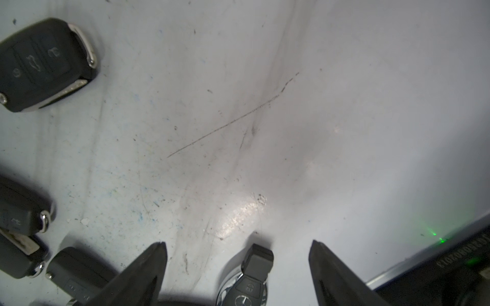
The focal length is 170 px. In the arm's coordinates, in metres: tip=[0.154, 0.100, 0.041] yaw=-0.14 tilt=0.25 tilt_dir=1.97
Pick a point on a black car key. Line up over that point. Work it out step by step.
Black car key: at (77, 273)
Going straight down, the gripper lands at: (247, 215)
Error right in the image ≈ -0.131 m
Error up in the image ≈ -0.047 m
Image right, in the arm's axes = (cos(yaw), sin(yaw)) = (cos(-0.14), sin(-0.14)) = (0.990, -0.140)
Image up, in the arm's axes = (-sin(yaw), cos(yaw)) = (0.140, 0.990)
Move = error right × image right + error up × image up = -0.131 × (0.990, -0.140) + (-0.047) × (0.140, 0.990) = (-0.136, -0.028) m
Target = tip + move = (0.154, 0.100) + (-0.136, -0.028) = (0.018, 0.072) m
Length of the move = √((-0.136)² + (-0.028)²) = 0.139 m
Lined up before moving (within 0.02 m)? 0.139 ≥ 0.02, so no
